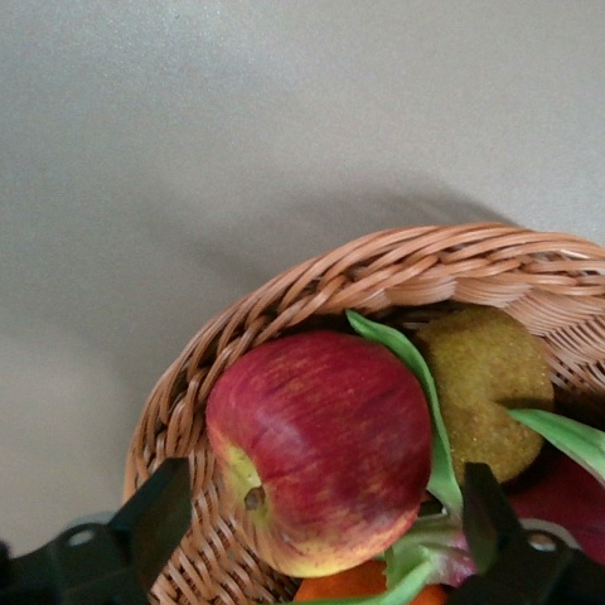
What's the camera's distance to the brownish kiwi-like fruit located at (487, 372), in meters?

That's 0.170 meters.

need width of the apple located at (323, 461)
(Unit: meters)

Approximately 0.065 meters.

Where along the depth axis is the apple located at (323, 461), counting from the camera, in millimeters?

Maybe 129 millimeters.

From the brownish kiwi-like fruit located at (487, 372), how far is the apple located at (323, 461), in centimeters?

Roughly 7.1 centimeters.

